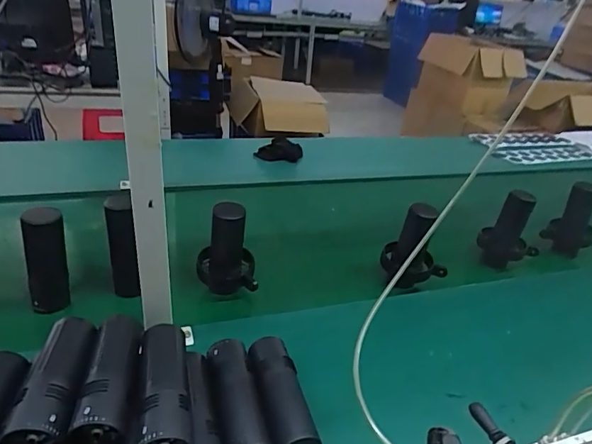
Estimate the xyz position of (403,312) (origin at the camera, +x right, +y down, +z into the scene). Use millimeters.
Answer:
(191, 161, 802)

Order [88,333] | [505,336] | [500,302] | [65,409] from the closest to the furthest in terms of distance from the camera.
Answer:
[65,409]
[88,333]
[505,336]
[500,302]

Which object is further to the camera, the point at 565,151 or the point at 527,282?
the point at 565,151

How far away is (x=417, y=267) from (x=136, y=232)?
1.660ft

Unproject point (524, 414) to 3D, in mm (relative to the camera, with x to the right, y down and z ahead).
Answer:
(321, 271, 632)

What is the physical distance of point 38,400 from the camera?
46.9 centimetres

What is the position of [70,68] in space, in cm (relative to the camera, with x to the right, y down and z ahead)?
(-90.8, -61.8, 184.1)

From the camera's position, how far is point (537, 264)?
1015mm

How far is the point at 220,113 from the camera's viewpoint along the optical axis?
8.537ft

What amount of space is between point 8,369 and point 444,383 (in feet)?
1.923

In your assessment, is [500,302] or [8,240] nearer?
[500,302]

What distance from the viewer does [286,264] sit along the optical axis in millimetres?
983

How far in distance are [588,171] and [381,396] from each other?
1.562 meters

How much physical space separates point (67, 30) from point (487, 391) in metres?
1.874

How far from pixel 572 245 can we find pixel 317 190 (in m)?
0.655

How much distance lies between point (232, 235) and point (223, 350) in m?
0.210

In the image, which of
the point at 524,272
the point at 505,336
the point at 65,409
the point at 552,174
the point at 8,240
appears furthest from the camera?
the point at 552,174

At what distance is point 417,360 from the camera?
0.695 metres

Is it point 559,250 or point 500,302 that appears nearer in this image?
point 500,302

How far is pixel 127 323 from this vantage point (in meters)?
0.595

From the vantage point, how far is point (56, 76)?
1891 millimetres

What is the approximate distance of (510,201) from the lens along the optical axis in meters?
0.935

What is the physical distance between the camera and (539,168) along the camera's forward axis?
66.36 inches
